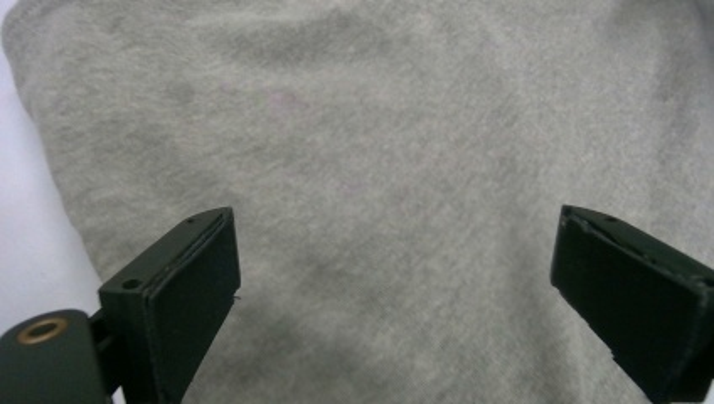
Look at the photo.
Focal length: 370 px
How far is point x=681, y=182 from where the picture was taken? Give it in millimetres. It's 196mm away.
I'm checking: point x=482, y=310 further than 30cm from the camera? no
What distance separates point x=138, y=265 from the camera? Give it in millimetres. Somewhere near 66mm.
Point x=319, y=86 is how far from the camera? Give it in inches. Estimated at 7.3in.
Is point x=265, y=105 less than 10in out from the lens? yes
